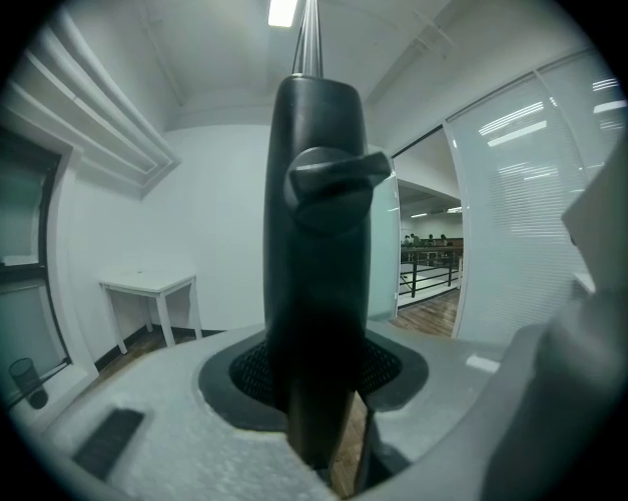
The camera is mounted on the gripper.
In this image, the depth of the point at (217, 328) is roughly 1.44 m.
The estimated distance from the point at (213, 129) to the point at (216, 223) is 1.20 m.
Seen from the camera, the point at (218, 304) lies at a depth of 1.44 m.
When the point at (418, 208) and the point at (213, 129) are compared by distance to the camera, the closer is the point at (213, 129).
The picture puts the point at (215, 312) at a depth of 1.43 m.
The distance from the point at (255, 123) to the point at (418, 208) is 3.22 m.
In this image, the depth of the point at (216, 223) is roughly 1.40 m.
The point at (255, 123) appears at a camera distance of 1.43 m.
